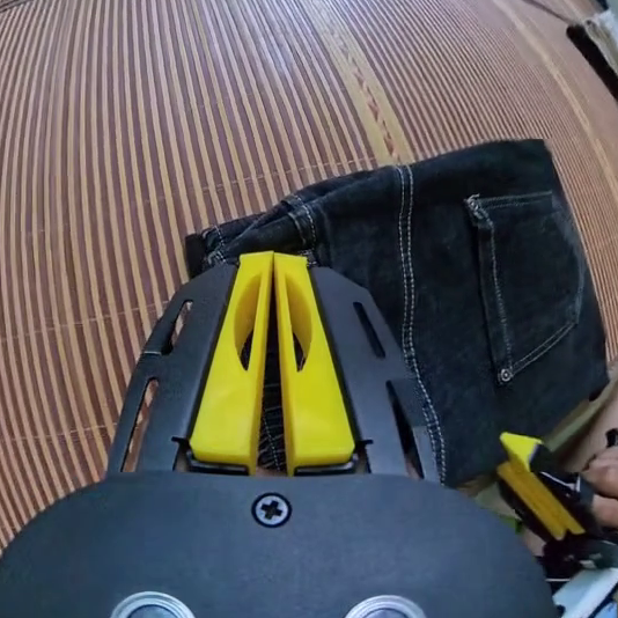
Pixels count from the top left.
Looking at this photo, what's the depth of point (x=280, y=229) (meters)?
0.201 m.

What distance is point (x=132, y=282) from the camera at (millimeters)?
223 mm.

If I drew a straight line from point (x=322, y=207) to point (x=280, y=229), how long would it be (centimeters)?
3.4 cm.

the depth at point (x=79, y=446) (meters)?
0.201 m.

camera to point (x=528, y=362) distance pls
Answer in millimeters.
271 mm.

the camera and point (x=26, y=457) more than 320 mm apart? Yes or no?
No.

